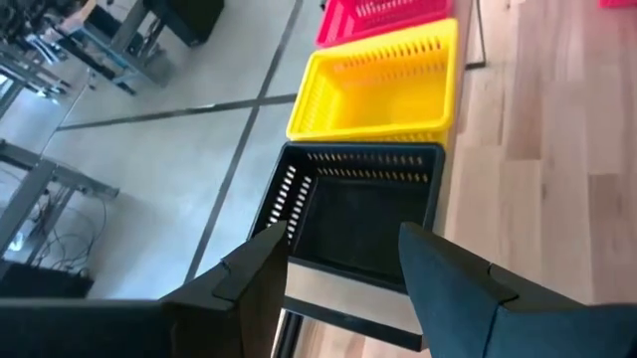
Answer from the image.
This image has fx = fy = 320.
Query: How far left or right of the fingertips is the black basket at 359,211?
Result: Approximately 1.0 inches to the right.
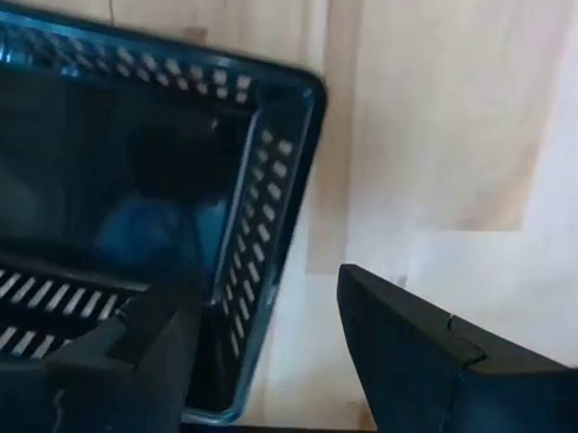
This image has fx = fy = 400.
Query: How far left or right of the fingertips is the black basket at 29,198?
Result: Approximately 3.9 inches to the left.
